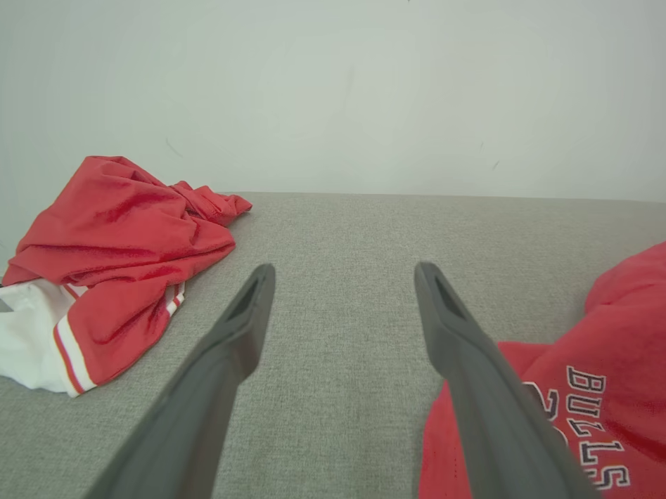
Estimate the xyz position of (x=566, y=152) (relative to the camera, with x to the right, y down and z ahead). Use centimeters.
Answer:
(42.4, -17.8, 60.2)

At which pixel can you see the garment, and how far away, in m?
[649,377], 0.170 m

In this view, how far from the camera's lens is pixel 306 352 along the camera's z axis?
22.7 centimetres

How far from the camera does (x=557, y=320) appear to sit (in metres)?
0.244

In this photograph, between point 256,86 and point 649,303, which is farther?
point 256,86

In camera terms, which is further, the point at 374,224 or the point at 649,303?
the point at 374,224

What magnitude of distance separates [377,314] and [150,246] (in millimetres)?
187

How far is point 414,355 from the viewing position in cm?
22.2

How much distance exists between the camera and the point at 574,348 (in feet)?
0.598

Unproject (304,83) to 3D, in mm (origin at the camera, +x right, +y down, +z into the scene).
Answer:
(-47, -274, 572)

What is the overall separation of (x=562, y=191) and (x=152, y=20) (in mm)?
770

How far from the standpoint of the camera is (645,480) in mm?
145

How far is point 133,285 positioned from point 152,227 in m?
0.054

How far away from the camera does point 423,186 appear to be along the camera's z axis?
644mm

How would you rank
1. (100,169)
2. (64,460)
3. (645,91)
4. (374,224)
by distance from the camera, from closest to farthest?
(64,460) → (100,169) → (374,224) → (645,91)

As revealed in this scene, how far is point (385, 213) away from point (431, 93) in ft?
0.948

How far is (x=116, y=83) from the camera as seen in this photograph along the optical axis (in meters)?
0.581

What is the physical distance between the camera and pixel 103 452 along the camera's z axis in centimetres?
17.8
